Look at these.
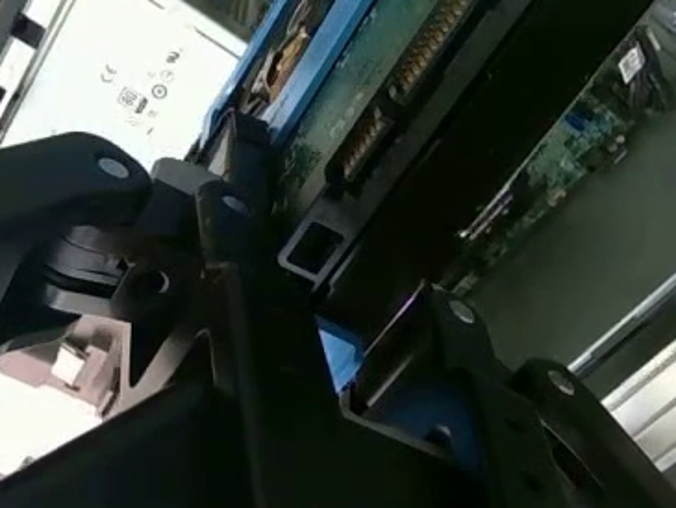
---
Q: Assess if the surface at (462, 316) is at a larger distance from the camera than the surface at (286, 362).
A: yep
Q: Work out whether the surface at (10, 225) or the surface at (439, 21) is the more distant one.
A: I think the surface at (439, 21).
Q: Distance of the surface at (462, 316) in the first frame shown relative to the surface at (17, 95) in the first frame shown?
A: It comes to 0.262 m.
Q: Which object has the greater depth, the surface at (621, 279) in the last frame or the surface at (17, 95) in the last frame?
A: Probably the surface at (621, 279) in the last frame.
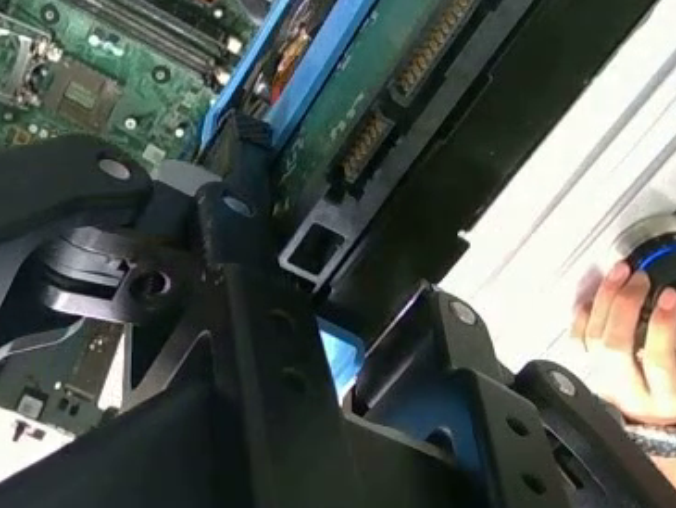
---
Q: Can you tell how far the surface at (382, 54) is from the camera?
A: Around 0.126 m.
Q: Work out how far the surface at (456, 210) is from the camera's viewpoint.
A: The depth is 0.129 m.
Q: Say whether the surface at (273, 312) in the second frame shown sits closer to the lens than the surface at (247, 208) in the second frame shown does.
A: yep
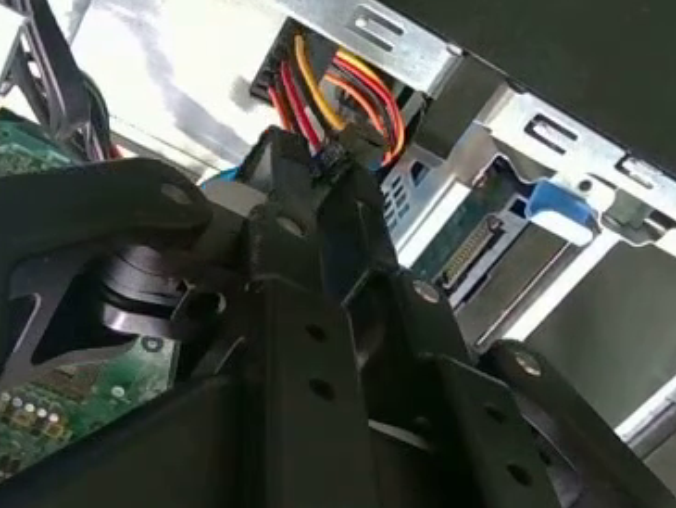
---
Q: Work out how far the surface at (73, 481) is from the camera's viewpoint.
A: Around 0.064 m.
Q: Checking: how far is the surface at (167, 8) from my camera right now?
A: The camera is 0.312 m from the surface at (167, 8).
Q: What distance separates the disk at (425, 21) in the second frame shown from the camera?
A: I'd say 0.116 m.
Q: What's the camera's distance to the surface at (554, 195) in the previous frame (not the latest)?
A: It's roughly 0.521 m from the lens.
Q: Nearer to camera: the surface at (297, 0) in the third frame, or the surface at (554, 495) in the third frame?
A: I'd say the surface at (554, 495) in the third frame.
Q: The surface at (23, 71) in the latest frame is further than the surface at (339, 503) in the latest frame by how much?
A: Looks like 0.146 m.
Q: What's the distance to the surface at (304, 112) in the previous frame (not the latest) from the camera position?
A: I'd estimate 0.149 m.
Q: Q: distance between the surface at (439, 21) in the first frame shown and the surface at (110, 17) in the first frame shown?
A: The distance is about 0.226 m.
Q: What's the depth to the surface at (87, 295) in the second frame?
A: 0.105 m.
